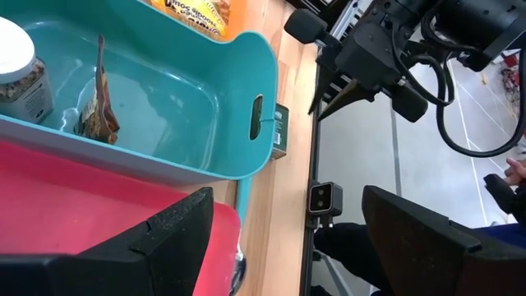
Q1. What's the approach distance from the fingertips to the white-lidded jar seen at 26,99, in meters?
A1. approximately 0.106 meters

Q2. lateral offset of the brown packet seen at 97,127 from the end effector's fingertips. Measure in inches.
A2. 6.7 inches to the left

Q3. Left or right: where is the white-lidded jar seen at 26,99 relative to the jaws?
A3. left

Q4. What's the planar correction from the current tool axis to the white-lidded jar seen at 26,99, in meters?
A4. 0.194 meters to the left, 0.024 meters up

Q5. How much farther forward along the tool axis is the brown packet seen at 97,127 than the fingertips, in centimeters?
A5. approximately 14.5 centimeters

